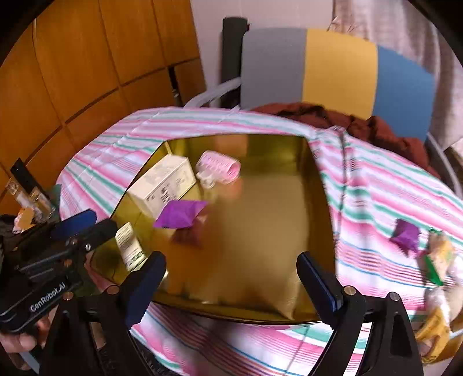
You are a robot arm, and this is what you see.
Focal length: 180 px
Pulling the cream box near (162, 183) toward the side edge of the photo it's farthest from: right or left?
Right.
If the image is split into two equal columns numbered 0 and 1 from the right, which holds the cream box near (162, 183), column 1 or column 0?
Column 1.
